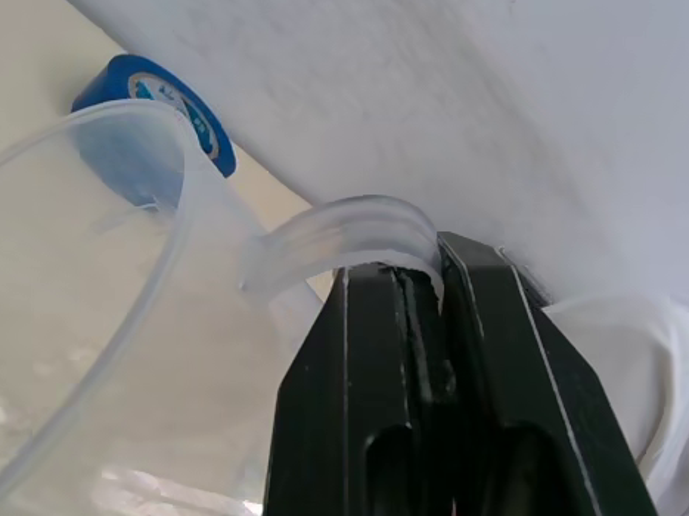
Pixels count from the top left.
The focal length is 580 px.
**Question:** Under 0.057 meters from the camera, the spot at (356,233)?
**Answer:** no

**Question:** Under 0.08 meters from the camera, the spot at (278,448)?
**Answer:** yes

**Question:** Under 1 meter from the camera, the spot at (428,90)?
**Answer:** yes

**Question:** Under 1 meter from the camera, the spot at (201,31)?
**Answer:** yes

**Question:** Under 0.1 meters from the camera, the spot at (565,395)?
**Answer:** yes

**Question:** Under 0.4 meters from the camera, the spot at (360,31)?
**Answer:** no

